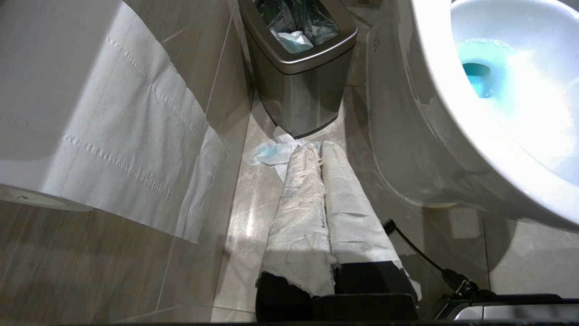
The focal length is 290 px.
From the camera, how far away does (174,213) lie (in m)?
0.23

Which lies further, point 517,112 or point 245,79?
point 245,79

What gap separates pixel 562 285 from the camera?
661 millimetres

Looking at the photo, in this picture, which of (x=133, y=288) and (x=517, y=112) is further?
(x=517, y=112)

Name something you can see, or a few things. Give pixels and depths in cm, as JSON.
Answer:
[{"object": "small steel bin", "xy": [299, 68], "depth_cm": 53.0}]

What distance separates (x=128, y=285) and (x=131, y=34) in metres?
0.30

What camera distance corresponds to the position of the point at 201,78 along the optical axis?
474mm

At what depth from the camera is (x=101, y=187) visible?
14.3 centimetres

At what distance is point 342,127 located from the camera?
0.82 meters

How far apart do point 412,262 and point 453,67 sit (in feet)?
1.57

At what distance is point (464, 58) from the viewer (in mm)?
560

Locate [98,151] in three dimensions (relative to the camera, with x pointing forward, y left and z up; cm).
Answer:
(14.1, 9.3, 0.9)

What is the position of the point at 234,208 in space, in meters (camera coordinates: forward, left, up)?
(0.737, 0.140, -0.098)

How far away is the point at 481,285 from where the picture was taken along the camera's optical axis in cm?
66.0

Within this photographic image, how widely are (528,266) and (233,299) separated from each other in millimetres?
687

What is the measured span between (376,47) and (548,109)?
43.1 cm

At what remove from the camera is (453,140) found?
347 millimetres

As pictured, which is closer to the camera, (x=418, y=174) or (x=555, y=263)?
(x=418, y=174)
